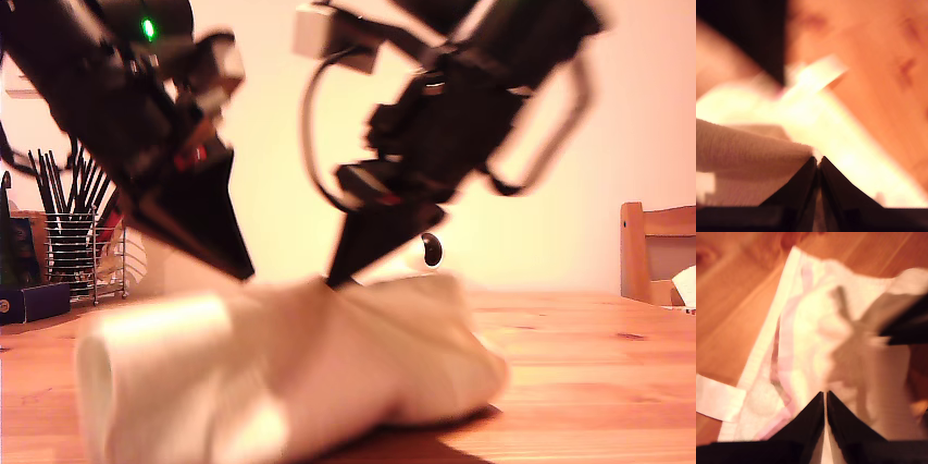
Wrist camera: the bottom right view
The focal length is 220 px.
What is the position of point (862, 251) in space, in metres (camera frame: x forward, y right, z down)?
(0.274, 0.063, -0.119)

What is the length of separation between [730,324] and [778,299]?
0.056 meters

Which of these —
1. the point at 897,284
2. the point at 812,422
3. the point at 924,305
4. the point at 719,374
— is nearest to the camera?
the point at 812,422

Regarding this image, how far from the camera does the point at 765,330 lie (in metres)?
0.227

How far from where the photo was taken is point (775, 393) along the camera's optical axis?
21.2 centimetres

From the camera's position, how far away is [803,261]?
0.835ft

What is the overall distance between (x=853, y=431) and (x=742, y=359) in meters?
0.158

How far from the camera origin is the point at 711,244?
0.779 ft

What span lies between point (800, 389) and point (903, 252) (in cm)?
22.3

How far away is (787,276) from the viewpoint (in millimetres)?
246

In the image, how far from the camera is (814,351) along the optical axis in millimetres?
231

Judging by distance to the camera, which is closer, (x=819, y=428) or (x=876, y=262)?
(x=819, y=428)

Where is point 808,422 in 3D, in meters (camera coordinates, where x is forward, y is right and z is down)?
(0.092, -0.001, 0.032)

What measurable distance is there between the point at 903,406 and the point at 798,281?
0.590 feet

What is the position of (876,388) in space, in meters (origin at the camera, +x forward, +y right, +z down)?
(0.232, 0.069, 0.044)

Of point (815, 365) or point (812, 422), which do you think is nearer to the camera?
point (812, 422)

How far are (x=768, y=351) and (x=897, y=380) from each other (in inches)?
5.66

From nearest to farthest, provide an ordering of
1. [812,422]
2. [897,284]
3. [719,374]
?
[812,422]
[719,374]
[897,284]

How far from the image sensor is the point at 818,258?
0.259 meters

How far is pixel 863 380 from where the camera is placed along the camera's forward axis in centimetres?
23.1

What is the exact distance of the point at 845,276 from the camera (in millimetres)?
260

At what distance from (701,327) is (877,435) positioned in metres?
0.195
